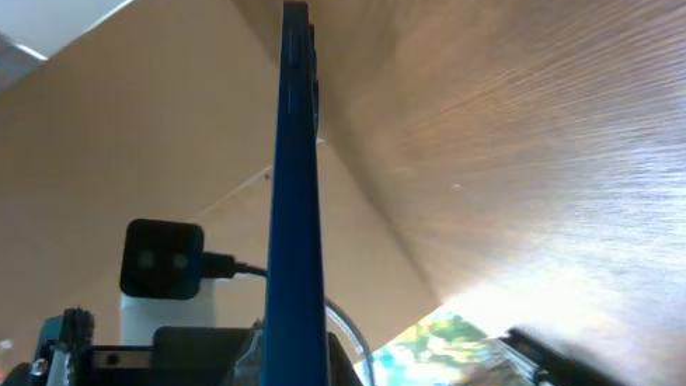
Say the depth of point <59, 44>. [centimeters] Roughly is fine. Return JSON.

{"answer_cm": 81}

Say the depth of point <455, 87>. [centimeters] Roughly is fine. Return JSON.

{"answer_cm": 30}

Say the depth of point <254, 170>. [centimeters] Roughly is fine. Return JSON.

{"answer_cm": 87}

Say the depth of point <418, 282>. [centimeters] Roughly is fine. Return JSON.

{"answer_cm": 90}

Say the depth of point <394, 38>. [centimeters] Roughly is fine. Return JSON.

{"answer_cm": 33}

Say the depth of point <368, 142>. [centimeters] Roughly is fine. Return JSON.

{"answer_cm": 60}

